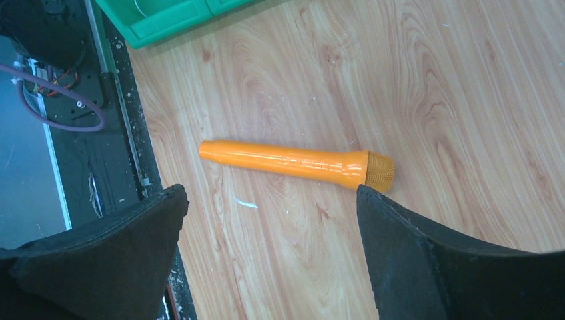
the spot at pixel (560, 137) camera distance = 30.7cm.
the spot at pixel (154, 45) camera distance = 41.1cm.
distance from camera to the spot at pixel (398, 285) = 9.3cm.
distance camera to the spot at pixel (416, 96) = 33.8cm.
